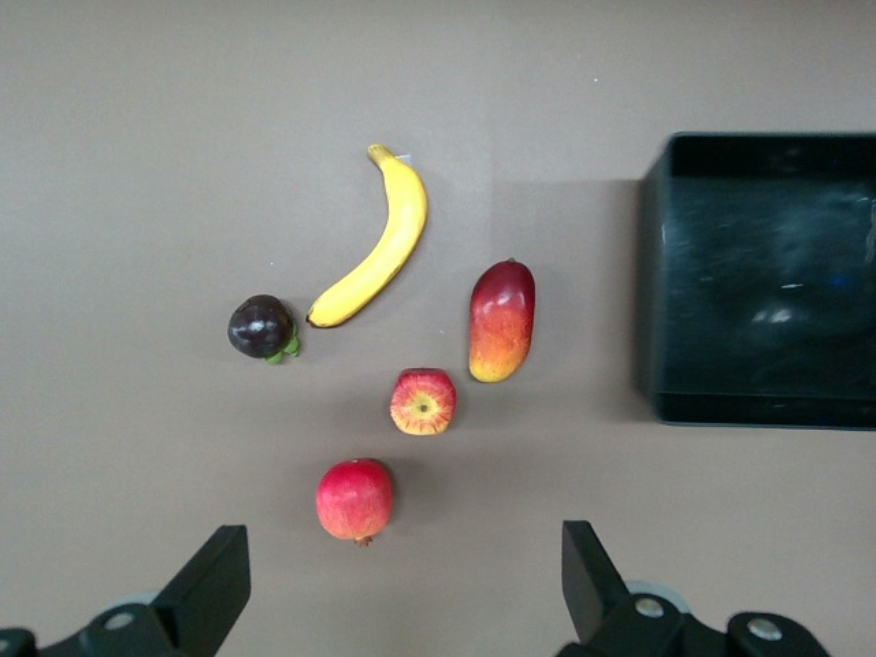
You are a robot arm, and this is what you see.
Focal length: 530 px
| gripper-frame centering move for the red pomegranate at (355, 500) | Left: 0.07 m, then down: 0.13 m. |
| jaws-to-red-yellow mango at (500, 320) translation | Right: 0.06 m, then up: 0.05 m, then forward: 0.34 m. |
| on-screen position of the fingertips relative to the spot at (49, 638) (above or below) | Above. |
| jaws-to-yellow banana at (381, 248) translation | Left: 0.05 m, then up: 0.11 m, then forward: 0.36 m. |
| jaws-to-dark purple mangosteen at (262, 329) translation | Left: 0.16 m, then up: 0.04 m, then forward: 0.34 m. |
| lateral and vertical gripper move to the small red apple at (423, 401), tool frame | Left: 0.01 m, then down: 0.03 m. |
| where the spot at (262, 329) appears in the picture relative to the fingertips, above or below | Above. |
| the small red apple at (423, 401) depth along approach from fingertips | 0.34 m. |
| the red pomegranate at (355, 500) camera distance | 0.51 m. |
